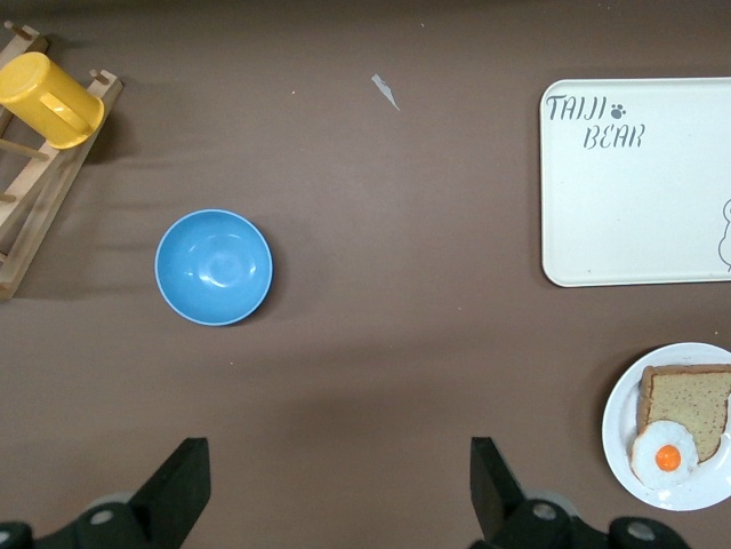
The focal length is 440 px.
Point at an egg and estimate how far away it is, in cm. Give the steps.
Location: (664, 462)
Endpoints: (631, 462), (694, 446)
Size in the image = √((694 − 631)² + (462 − 446)²) = 65 px
Actual size ≈ 8.2 cm
Depth = focal length × actual size / size in the image = 440 × 8.2 / 65 = 55.5 cm
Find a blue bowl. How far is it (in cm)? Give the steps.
Location: (211, 257)
Endpoints: (155, 267), (272, 267)
Size in the image = 272 − 155 = 117 px
Actual size ≈ 13.3 cm
Depth = focal length × actual size / size in the image = 440 × 13.3 / 117 = 50.0 cm
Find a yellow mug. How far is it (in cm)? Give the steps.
Location: (39, 92)
Endpoints: (28, 123), (67, 76)
Size in the image = √((67 − 28)² + (123 − 76)²) = 61 px
Actual size ≈ 6.5 cm
Depth = focal length × actual size / size in the image = 440 × 6.5 / 61 = 46.9 cm
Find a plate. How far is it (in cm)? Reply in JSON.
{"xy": [706, 486], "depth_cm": 57.2}
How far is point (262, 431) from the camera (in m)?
0.570
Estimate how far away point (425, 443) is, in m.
0.579
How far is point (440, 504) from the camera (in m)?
0.583
